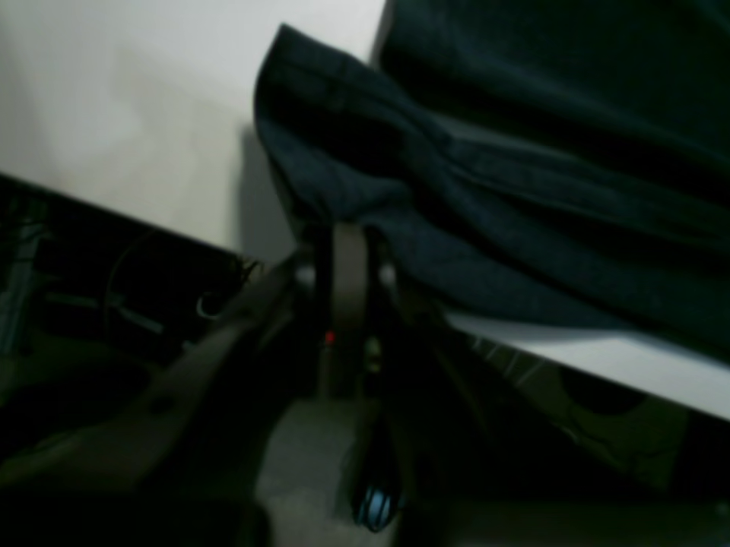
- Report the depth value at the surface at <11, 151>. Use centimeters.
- About 12.6 centimeters
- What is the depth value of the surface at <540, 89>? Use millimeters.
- About 152 millimeters
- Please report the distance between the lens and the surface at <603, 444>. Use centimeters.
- About 98.3 centimeters
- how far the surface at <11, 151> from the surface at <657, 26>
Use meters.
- About 0.229 meters
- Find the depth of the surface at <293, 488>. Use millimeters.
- About 920 millimeters
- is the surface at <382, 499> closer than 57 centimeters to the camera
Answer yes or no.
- No
